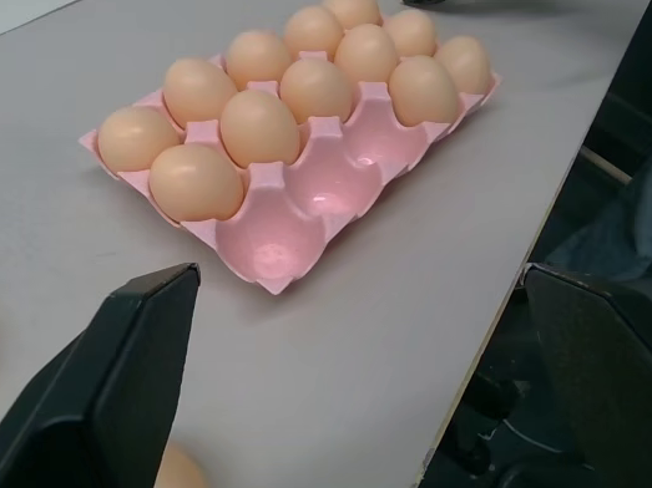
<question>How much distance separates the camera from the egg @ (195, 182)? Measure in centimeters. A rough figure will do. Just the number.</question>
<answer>22</answer>
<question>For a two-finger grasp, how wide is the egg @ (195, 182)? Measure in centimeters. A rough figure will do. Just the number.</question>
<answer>4</answer>
